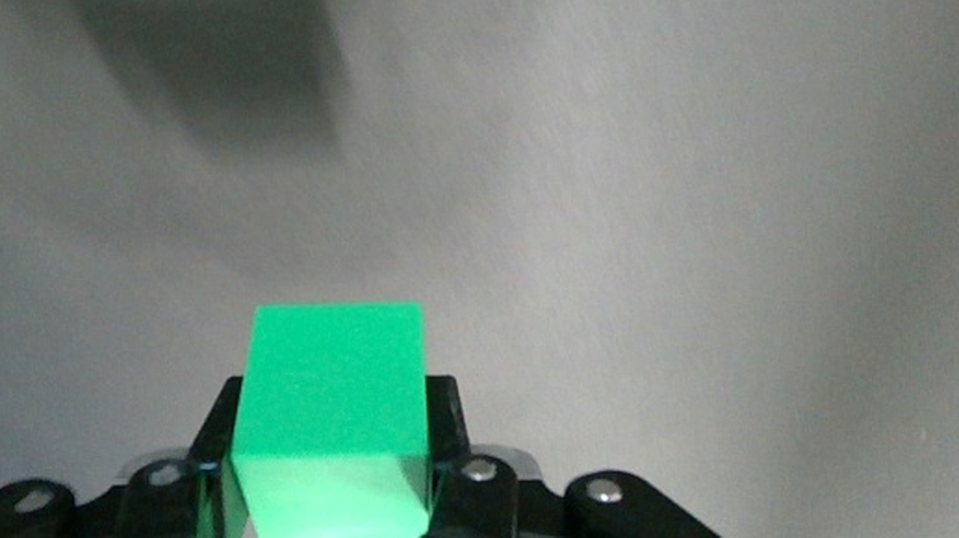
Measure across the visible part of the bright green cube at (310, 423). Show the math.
True span ≈ 3.4 cm
Edge pixels: (236, 424), (425, 422)
Span in the image = √((425 - 236)² + (424 - 422)²) = 189 px
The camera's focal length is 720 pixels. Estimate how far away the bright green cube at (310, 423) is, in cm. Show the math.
Depth = focal length · true span / span in the image = 720 · 3.4 / 189 = 13.0 cm
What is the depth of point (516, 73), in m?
0.18
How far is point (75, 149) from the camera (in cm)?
19.1
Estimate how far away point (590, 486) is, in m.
0.11
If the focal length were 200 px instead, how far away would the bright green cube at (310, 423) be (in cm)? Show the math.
Depth = focal length · true span / span in the image = 200 · 3.4 / 189 = 3.6 cm
